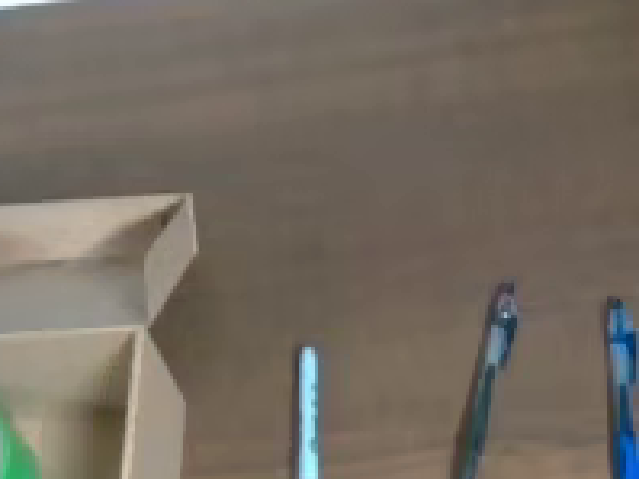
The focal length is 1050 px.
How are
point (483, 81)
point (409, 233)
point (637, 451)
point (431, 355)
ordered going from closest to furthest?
point (637, 451), point (431, 355), point (409, 233), point (483, 81)

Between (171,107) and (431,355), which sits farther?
(171,107)

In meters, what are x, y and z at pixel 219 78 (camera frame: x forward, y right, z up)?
(0.784, -0.071, 0.120)

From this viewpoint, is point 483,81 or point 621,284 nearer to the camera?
point 621,284

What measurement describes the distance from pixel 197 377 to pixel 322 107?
0.221m

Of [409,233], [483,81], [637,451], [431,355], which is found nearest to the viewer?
[637,451]

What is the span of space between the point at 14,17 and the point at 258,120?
0.748ft

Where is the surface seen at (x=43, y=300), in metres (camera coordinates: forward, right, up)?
(0.617, -0.154, -0.034)

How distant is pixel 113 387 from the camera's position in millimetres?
621

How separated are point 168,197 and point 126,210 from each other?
2.8 cm

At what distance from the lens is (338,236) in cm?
69.7

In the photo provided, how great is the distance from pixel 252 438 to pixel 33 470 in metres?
0.122

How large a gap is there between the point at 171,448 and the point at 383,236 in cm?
19.2

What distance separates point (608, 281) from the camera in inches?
25.78

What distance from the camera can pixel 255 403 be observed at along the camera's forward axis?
64.0 cm

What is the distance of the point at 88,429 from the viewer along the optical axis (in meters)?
0.644

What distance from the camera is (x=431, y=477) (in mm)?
601

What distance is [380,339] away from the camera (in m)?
0.652

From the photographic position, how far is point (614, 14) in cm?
77.7

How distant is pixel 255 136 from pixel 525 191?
195 mm

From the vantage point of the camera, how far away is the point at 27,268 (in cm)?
69.0

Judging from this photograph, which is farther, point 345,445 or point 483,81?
point 483,81

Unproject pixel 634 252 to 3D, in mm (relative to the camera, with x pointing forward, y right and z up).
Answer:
(663, 206, -9)
